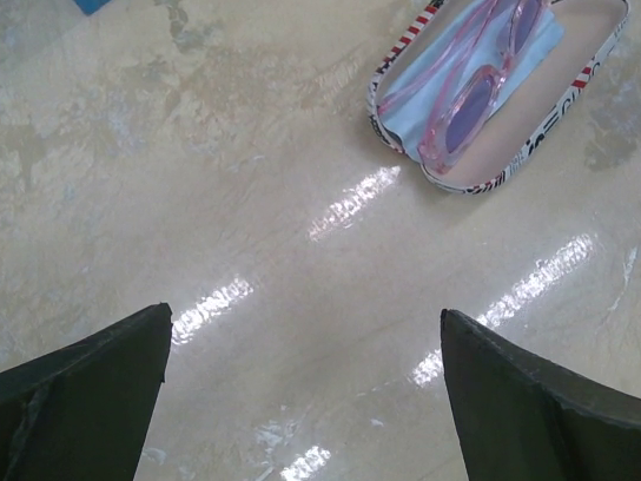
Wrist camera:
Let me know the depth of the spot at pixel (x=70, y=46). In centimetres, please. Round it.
About 31 centimetres.
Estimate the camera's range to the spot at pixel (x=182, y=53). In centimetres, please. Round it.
Its depth is about 31 centimetres.
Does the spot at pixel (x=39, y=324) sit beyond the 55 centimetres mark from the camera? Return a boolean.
false
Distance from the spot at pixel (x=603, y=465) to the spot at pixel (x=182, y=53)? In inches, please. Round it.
It's about 13 inches.
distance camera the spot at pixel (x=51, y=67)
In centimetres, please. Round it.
Estimated at 31 centimetres.
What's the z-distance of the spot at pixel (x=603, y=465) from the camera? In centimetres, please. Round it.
It's about 6 centimetres away.
